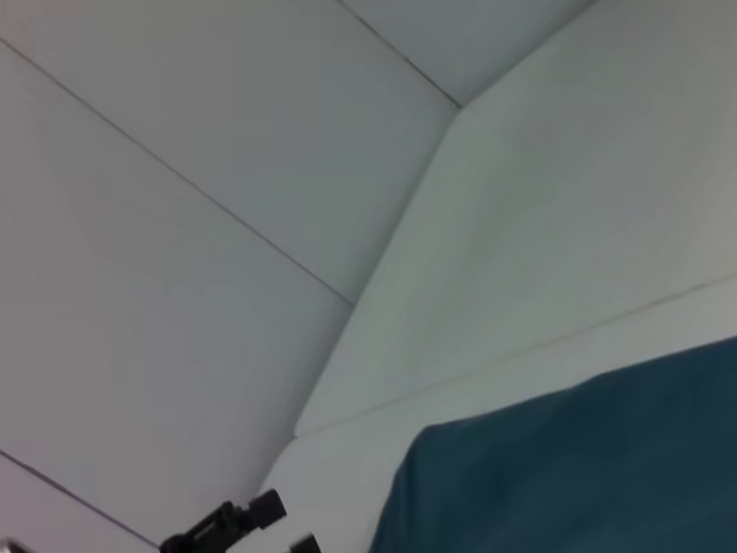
the spot at pixel (399, 22) distance to camera - 120.4 cm
the spot at pixel (39, 195) depth (from camera) - 95.8 cm
camera proximity the spot at pixel (570, 371) vs the spot at pixel (96, 296) - the spot at pixel (570, 371)
the spot at pixel (711, 2) or the spot at pixel (219, 39) nearer camera - the spot at pixel (711, 2)
sensor-to-spot at pixel (116, 77) distance - 103.8 cm
